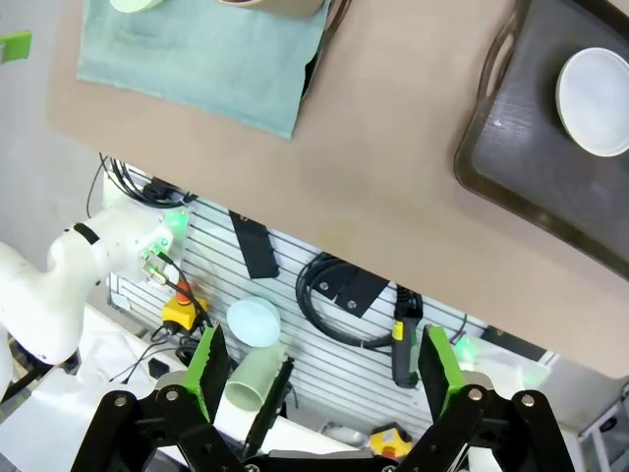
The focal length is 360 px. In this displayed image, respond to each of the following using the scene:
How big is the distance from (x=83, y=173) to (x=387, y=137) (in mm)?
1872

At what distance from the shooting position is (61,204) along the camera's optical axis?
1.784 metres

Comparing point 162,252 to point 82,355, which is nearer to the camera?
point 162,252

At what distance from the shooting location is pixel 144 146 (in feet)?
1.577

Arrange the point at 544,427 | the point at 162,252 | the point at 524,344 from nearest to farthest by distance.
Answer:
the point at 544,427 → the point at 524,344 → the point at 162,252

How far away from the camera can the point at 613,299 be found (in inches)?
15.33

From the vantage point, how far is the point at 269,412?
1.837ft

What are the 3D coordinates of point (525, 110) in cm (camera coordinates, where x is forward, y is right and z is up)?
(33.2, 23.0, 15.0)

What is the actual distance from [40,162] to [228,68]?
2.113 m

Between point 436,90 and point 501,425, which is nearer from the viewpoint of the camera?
point 501,425

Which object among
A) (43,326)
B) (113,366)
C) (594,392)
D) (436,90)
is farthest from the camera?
(594,392)

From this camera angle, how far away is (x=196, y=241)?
2.312ft

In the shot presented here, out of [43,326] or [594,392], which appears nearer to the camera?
[43,326]

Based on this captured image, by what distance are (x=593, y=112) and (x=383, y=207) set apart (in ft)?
0.938

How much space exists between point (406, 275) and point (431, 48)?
0.284m

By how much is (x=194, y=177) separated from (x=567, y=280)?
0.540 meters

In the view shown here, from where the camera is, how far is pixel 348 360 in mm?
735

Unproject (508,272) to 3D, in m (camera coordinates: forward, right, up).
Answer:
(0.421, 0.248, -0.036)

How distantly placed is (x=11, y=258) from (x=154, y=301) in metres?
0.423

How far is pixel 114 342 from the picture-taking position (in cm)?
82.7

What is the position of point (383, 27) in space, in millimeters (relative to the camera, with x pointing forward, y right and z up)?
(340, 72, 241)

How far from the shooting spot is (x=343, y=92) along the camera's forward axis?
38.4 cm

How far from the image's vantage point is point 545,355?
0.606 m
